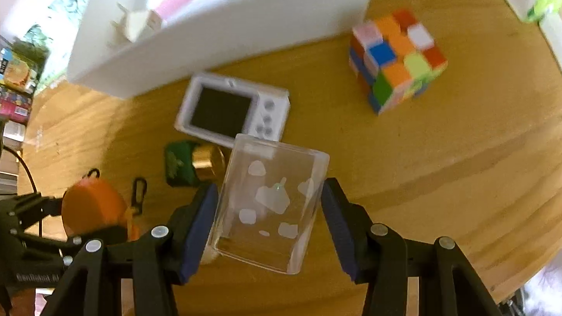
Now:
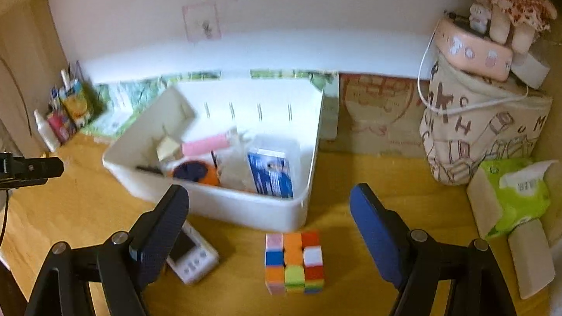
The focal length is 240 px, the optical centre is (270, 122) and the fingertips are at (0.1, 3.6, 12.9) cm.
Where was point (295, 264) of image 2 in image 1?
[409, 52]
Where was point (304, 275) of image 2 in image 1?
[426, 62]
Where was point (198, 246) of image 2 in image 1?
[256, 98]
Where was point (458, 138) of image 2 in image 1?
out of view
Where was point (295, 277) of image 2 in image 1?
[419, 69]
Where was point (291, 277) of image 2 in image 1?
[416, 70]
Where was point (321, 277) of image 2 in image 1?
[443, 59]
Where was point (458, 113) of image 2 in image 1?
out of view
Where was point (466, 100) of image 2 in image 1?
out of view
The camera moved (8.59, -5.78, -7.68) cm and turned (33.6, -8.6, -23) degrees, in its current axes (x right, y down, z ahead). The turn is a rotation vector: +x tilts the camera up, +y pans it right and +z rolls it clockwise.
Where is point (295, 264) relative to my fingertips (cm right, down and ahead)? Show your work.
In image 1: (409, 52)
Lens distortion: too large to triangulate
Depth ≈ 19.2 cm
Right of the camera ≈ 2.3 cm
Down from the camera ≈ 13.0 cm
Offset = (right, down, depth) - fingertips = (2.3, 13.0, 19.2) - (0.1, 3.6, 12.9) = (2.2, 9.4, 6.3) cm
Between the fingers? no
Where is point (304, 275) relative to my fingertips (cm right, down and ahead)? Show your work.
In image 1: (426, 62)
Lens distortion: too large to triangulate
Depth ≈ 18.2 cm
Right of the camera ≈ 3.0 cm
Down from the camera ≈ 13.7 cm
Offset = (right, down, depth) - fingertips = (3.0, 13.7, 18.2) - (0.1, 3.6, 12.9) = (2.9, 10.1, 5.3) cm
Between the fingers? no
